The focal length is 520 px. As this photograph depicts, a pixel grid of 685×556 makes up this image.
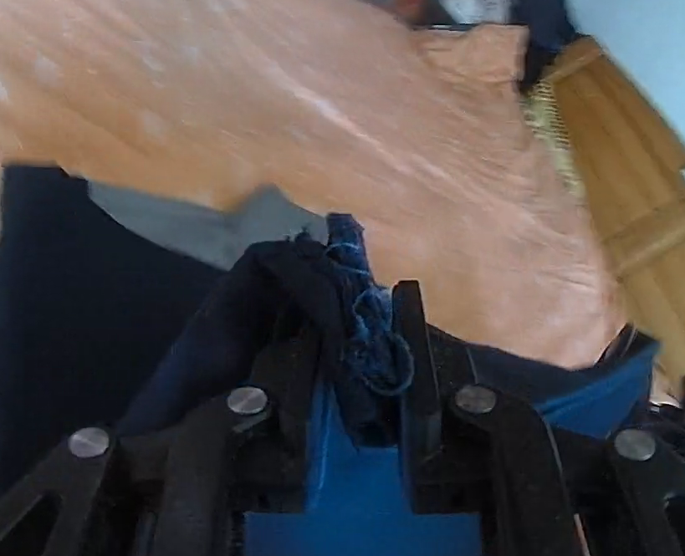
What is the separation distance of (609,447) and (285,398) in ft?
0.18

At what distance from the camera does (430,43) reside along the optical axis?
119.1 centimetres

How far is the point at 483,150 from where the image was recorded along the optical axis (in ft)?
3.17

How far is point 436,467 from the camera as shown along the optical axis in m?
0.08

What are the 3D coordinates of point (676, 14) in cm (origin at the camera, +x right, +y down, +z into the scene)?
(103.8, -77.2, 118.3)

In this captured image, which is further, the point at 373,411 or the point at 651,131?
the point at 651,131

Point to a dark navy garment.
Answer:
[79, 314]

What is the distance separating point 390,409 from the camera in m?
0.10

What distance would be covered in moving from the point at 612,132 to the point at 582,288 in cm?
65.3

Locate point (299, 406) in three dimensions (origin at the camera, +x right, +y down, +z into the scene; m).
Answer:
(-0.007, 0.022, 0.085)

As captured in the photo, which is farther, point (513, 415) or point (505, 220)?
point (505, 220)

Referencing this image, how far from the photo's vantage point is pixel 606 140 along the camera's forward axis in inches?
50.57

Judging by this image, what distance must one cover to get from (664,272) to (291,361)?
1.29m

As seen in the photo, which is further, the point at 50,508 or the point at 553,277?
the point at 553,277

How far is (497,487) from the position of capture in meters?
0.07

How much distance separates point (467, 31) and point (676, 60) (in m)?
0.66

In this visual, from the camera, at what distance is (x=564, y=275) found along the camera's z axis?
2.914ft

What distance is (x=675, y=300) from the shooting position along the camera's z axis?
3.534 ft
